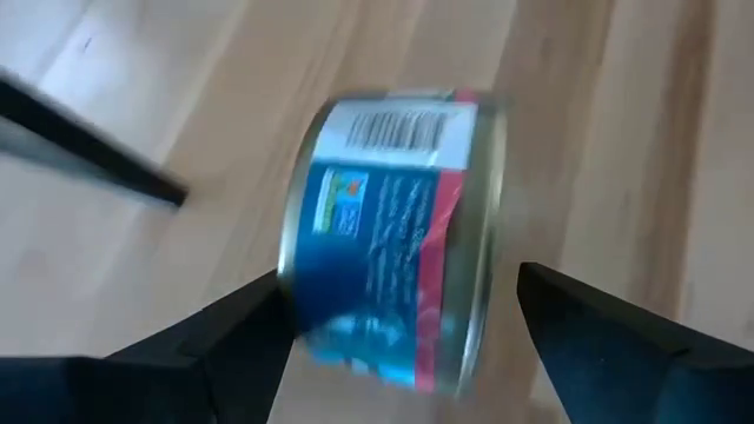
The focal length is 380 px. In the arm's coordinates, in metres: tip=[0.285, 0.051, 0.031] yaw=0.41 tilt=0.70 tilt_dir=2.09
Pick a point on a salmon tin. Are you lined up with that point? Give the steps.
Salmon tin: pixel (394, 204)
Spot straight below the gripper: (414, 281)
Error right in the picture ≈ -0.004 m
Error up in the picture ≈ 0.011 m
Picture right, in the arm's axes = (cos(yaw), sin(yaw)) = (cos(0.41), sin(0.41)) = (0.917, 0.399)
Picture up, in the arm's axes = (-sin(yaw), cos(yaw)) = (-0.399, 0.917)
Move = error right * picture right + error up * picture up = -0.004 * (0.917, 0.399) + 0.011 * (-0.399, 0.917) = (-0.008, 0.008) m
Goal = tip + move = (0.285, 0.051) + (-0.008, 0.008) = (0.277, 0.059) m
Distance to move = sqrt((-0.008)^2 + 0.008^2) = 0.011 m
Lined up (within 0.02 m)? 0.011 < 0.02, so yes
